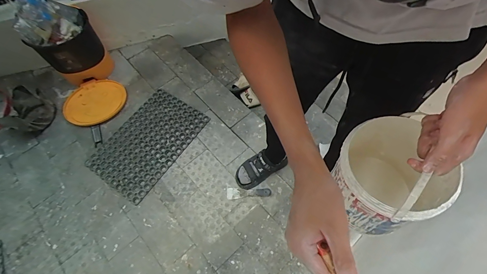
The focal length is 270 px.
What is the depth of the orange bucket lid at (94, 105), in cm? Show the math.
Endpoints: (63, 114), (125, 89)
True size ≈ 36.3 cm
Size in pixels = √((125 - 63)² + (114 - 89)²) = 67 px
Depth = focal length × true size / size in pixels = 270 × 36.3 / 67 = 146.3 cm
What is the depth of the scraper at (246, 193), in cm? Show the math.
Endpoints: (226, 193), (271, 193)
True size ≈ 20.1 cm
Size in pixels = 271 - 226 = 45 px
Depth = focal length × true size / size in pixels = 270 × 20.1 / 45 = 120.6 cm
